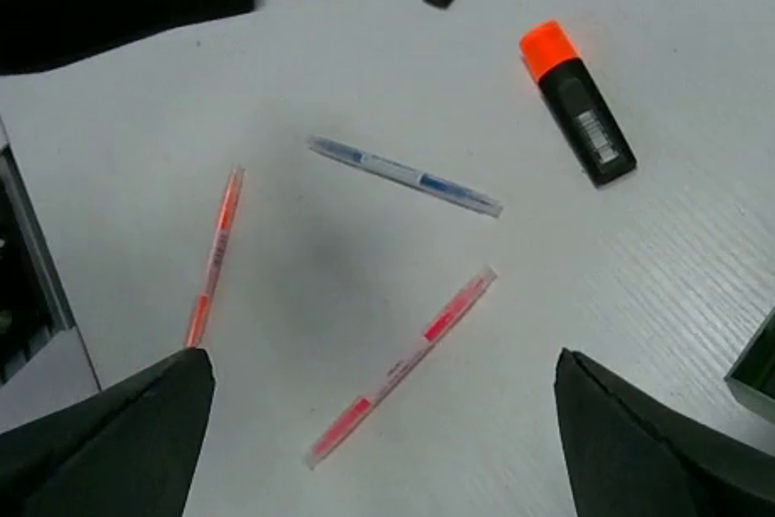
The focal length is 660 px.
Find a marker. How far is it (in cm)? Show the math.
Location: (582, 113)
Opposite edges: (555, 116), (599, 91)
Span in pixels = √((599 - 555)² + (116 - 91)²) = 51 px
Physical span ≈ 2.7 cm
Depth = focal length × physical span / span in pixels = 660 × 2.7 / 51 = 34.9 cm
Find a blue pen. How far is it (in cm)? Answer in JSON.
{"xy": [379, 165], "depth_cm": 42.1}
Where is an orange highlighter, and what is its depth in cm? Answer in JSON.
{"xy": [196, 332], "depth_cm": 45.0}
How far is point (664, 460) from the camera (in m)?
0.090
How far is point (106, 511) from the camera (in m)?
0.101
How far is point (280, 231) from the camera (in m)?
0.447
